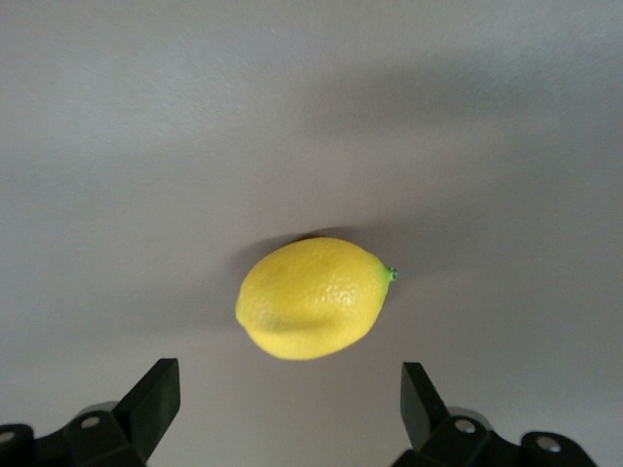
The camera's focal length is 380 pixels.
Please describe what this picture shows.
The picture shows a yellow lemon with a green stem end resting on a plain grey surface, with two black gripper fingers visible at the bottom edge.
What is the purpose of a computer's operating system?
It manages the computer's hardware and allows other programs to run.
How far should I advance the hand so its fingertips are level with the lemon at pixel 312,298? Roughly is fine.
About 3 cm, forward only.
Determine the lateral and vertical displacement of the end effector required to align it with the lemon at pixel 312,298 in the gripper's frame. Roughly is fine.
Approximately 1 cm right and 3 cm up.
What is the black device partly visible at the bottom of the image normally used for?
It is normally used for grasping and holding objects.
